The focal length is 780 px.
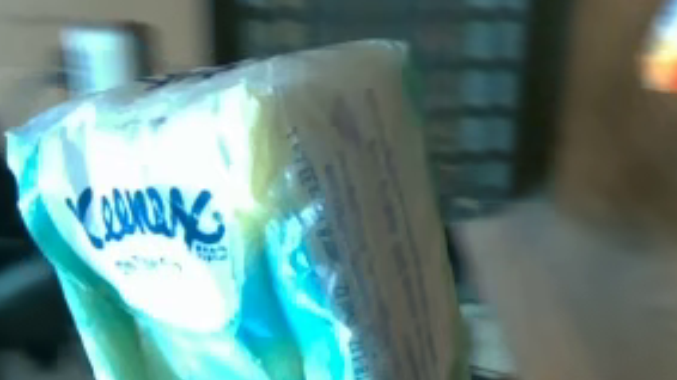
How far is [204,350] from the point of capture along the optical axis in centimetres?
9.3

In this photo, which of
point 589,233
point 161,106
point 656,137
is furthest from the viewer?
point 589,233

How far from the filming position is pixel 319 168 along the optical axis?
0.084m

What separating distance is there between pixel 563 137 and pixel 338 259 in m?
0.561

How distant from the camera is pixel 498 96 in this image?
597 mm

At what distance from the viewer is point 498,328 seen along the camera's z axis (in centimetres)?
79.6

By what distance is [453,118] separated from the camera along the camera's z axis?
1.972 feet

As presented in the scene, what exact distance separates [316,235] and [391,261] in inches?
0.63

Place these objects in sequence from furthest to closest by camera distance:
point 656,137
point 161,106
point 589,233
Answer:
1. point 589,233
2. point 656,137
3. point 161,106

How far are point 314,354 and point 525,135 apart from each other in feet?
1.829

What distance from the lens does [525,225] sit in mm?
714

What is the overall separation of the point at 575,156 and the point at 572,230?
57mm

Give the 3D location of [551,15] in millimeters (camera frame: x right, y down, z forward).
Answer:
(163, -132, 590)

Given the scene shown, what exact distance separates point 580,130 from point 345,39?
0.613ft

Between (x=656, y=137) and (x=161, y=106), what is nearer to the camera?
(x=161, y=106)

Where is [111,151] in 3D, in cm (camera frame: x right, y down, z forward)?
(-2.5, -0.4, 9.0)

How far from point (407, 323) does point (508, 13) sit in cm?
51.2

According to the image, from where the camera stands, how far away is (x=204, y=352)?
93 millimetres

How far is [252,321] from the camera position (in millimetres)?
87

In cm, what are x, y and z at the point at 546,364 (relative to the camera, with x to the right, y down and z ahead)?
(17.9, 15.0, 64.6)

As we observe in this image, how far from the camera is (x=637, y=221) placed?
0.475 m

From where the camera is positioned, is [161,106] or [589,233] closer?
[161,106]
